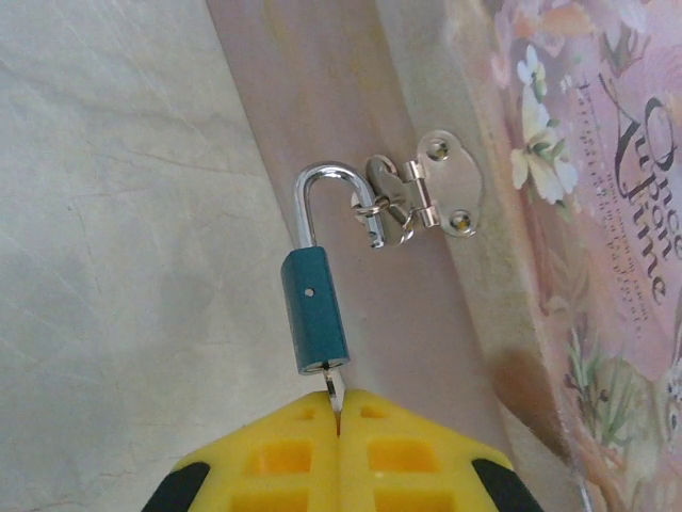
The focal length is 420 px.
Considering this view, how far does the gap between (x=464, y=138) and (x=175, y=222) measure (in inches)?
3.52

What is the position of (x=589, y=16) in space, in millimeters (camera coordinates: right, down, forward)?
(70, -66, 114)

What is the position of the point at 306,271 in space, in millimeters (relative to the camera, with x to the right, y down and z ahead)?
(-6, 3, 89)

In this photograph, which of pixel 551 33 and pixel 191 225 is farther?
pixel 191 225

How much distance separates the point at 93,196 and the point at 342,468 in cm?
9.9

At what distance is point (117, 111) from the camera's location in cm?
12.1

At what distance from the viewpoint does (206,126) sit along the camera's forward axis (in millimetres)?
136

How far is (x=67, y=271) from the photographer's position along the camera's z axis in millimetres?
110

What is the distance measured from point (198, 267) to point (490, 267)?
0.291 ft

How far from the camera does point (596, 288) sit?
0.327 ft

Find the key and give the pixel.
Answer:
(335, 386)

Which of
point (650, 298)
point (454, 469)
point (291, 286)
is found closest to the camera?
point (454, 469)

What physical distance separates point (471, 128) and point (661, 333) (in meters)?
0.096

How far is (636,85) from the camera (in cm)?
12.9

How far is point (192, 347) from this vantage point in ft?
0.420

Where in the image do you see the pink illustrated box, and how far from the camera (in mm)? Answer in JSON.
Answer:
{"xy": [575, 213], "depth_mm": 98}

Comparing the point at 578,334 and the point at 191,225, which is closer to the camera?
the point at 578,334

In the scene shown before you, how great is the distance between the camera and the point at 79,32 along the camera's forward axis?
0.116m

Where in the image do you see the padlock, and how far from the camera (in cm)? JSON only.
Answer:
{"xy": [315, 309], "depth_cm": 8.6}

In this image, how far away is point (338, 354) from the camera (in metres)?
0.083

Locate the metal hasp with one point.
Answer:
[432,192]
